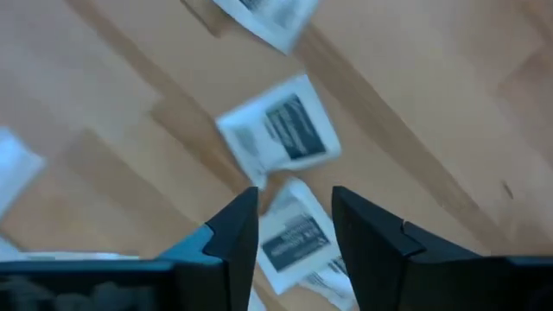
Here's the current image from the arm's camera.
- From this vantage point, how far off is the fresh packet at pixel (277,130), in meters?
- roughly 0.160 m
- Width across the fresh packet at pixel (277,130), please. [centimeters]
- roughly 5.7 cm
